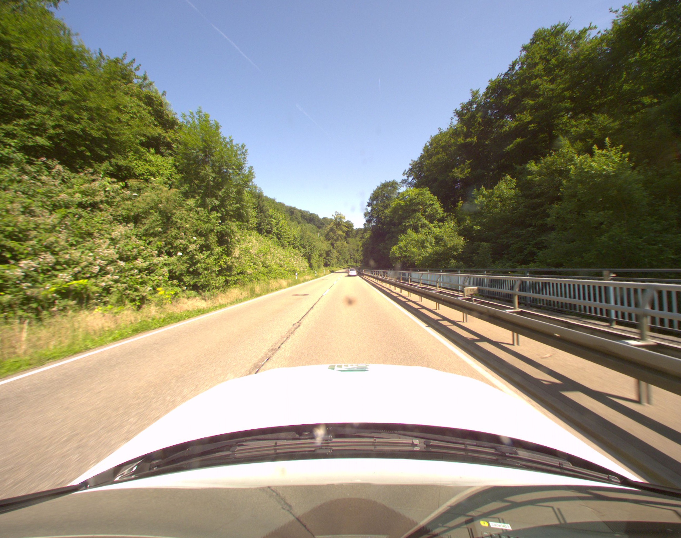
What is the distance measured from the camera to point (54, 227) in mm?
7775

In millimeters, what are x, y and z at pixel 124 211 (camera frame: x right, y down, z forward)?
(-8662, -2179, 10018)

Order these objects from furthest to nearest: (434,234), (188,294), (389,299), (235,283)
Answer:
(434,234), (235,283), (389,299), (188,294)

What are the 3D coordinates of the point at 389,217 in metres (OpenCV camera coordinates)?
(10.48, -11.64, 60.63)

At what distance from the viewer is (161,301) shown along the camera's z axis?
8208mm

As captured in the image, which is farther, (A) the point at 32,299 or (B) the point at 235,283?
(B) the point at 235,283

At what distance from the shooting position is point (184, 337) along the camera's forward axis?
19.7ft

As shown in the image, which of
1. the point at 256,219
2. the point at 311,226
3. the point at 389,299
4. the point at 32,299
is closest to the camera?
the point at 32,299

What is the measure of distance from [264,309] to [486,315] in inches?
308

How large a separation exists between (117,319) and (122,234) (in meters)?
3.96

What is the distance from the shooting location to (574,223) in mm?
11357

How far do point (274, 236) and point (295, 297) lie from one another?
88.5ft

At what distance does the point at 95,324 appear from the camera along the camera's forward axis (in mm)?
6062

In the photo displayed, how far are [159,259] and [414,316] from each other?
9.36 metres

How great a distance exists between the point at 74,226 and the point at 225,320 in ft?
18.7

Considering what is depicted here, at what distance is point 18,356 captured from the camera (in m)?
4.60

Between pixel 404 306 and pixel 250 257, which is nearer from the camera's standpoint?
pixel 404 306

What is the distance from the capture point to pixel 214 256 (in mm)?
12045

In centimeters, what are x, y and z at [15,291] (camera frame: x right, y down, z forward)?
(-751, 54, 580)

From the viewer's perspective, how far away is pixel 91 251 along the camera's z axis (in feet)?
25.5

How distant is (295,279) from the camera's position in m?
26.6

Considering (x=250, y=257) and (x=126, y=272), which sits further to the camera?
(x=250, y=257)

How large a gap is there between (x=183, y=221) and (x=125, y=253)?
249cm
